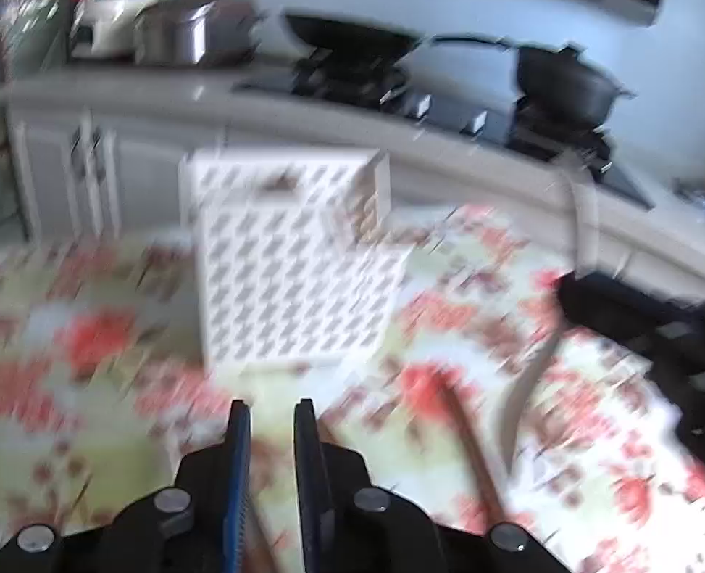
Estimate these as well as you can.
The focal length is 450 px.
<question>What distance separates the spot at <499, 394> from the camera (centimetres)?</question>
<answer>36.8 cm.</answer>
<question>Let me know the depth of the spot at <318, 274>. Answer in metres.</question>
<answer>0.304 m.</answer>
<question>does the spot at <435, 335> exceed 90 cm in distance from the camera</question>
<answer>No.</answer>
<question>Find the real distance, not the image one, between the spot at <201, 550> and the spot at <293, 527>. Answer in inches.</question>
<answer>8.1 in.</answer>
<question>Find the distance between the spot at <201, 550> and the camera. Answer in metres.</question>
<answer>0.064 m.</answer>
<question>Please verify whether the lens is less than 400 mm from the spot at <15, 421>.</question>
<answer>Yes.</answer>
